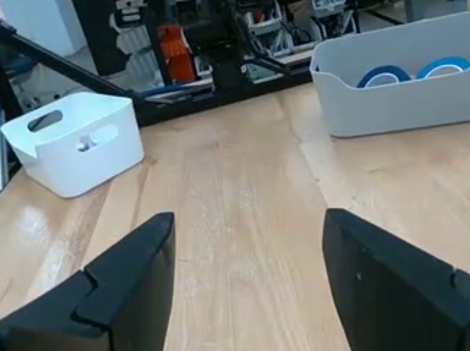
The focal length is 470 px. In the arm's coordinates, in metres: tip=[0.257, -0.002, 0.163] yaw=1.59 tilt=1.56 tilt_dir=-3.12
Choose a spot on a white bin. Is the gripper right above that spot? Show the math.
White bin: at (456, 97)
Where the gripper would land: below the picture
Error right in the picture ~ 0.215 m
Error up in the picture ~ 0.354 m
Picture right, in the arm's axes = (cos(yaw), sin(yaw)) = (cos(1.59), sin(1.59)) = (-0.019, 1.000)
Picture up, in the arm's axes = (-sin(yaw), cos(yaw)) = (-1.000, -0.019)
Move = error right * picture right + error up * picture up = 0.215 * (-0.019, 1.000) + 0.354 * (-1.000, -0.019) = (-0.358, 0.208) m
New position = tip + move = (0.257, -0.002) + (-0.358, 0.208) = (-0.101, 0.206) m
Distance to move = sqrt((-0.358)**2 + 0.208**2) = 0.414 m
Lined up (within 0.02 m)? 0.414 >= 0.02, so no
